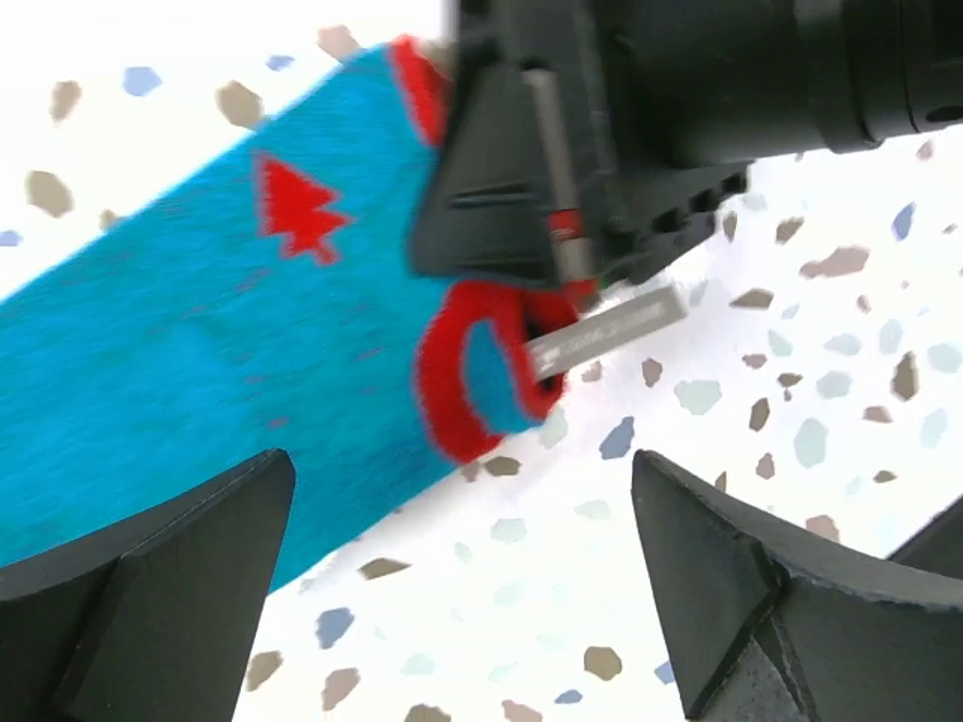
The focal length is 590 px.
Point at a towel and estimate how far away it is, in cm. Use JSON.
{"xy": [249, 316], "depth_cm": 19.7}
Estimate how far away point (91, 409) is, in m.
0.193
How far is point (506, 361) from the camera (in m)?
0.194
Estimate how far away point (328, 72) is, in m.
0.204
